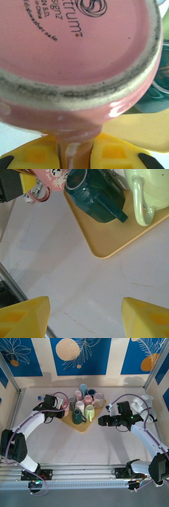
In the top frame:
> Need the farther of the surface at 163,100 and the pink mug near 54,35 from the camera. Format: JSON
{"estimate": "surface at 163,100"}
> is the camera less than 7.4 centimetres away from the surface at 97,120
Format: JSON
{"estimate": true}
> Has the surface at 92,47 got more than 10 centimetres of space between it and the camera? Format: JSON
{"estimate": false}
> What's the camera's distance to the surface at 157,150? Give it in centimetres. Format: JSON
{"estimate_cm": 23.5}
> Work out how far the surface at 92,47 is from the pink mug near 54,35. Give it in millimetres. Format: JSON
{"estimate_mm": 14}
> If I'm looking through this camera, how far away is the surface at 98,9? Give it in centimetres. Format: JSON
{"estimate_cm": 6.2}
